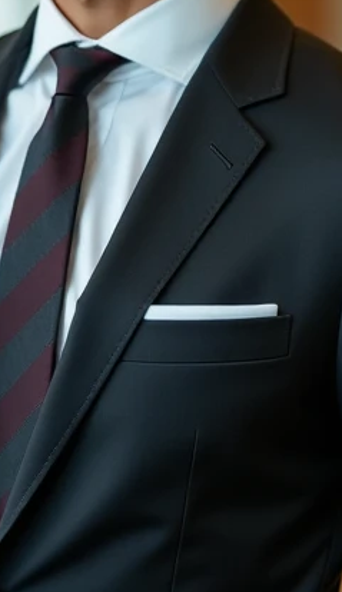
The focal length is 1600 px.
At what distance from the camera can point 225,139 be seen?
1.25 m

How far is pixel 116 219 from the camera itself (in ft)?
4.25

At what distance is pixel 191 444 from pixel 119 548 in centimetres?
10

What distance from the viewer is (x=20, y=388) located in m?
1.25

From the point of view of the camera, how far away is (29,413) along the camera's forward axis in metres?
1.24

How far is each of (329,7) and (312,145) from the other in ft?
17.1

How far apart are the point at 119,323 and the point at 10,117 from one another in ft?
0.98

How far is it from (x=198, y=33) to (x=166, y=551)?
0.43 metres

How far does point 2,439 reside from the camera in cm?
125

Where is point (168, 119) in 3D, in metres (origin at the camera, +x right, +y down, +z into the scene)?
(0.00, -0.14, 1.31)

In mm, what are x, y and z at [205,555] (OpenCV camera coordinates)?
(25, 191, 1188)

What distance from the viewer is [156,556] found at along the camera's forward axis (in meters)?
1.18

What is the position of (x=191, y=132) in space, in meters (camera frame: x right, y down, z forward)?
(0.02, -0.13, 1.26)

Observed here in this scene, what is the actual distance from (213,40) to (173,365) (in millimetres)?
302

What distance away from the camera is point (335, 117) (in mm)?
1243

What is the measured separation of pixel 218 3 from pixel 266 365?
0.33 metres

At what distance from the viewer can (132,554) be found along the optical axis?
3.89 ft

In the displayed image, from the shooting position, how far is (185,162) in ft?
4.07
